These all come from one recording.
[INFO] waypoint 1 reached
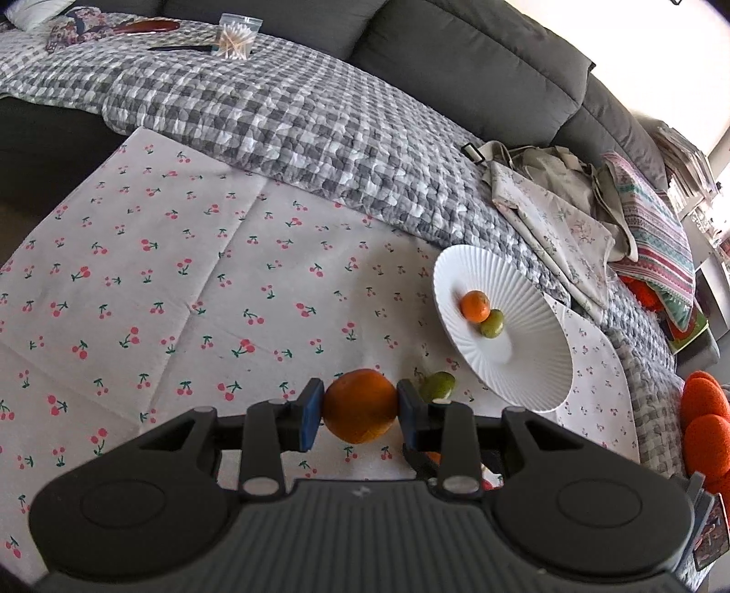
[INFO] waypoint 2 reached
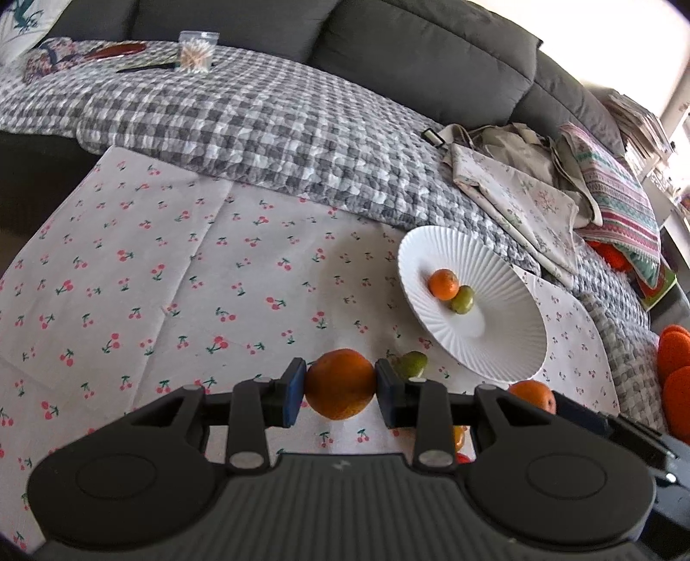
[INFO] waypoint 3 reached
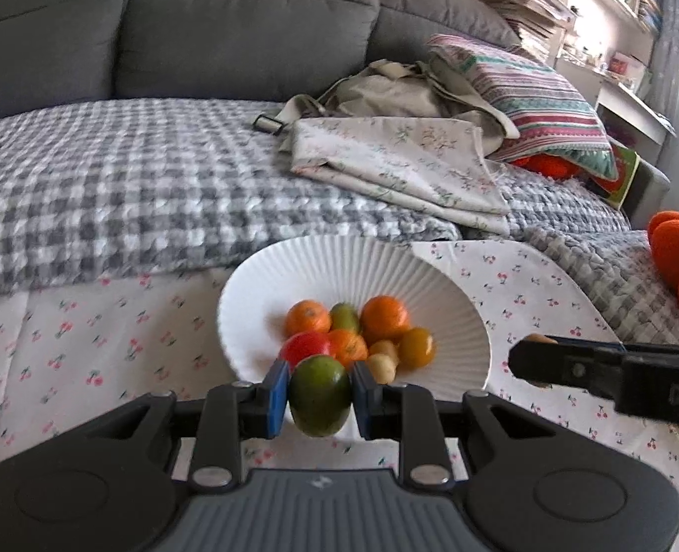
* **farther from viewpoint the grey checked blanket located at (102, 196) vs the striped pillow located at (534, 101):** striped pillow
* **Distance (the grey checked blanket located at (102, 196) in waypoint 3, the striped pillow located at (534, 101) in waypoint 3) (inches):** 28.0
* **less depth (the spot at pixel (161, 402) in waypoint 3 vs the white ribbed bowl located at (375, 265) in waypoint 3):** spot at pixel (161, 402) in waypoint 3
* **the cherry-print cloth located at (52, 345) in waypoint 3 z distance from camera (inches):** 9.3
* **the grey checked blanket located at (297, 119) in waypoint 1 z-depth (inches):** 14.2
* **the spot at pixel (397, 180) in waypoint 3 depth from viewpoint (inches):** 17.1
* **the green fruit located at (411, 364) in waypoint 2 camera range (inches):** 10.5
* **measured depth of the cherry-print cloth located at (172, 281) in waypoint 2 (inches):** 10.1
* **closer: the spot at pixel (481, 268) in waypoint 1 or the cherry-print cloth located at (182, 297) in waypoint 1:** cherry-print cloth located at (182, 297) in waypoint 1
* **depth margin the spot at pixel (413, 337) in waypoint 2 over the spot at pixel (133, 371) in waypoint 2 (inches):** 4.5
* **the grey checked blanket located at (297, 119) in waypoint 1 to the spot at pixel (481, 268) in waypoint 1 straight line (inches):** 11.4
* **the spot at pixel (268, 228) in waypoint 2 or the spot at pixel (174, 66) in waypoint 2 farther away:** spot at pixel (174, 66) in waypoint 2
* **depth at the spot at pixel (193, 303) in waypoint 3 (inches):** 12.0
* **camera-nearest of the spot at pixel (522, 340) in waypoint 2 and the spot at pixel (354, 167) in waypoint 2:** spot at pixel (522, 340) in waypoint 2
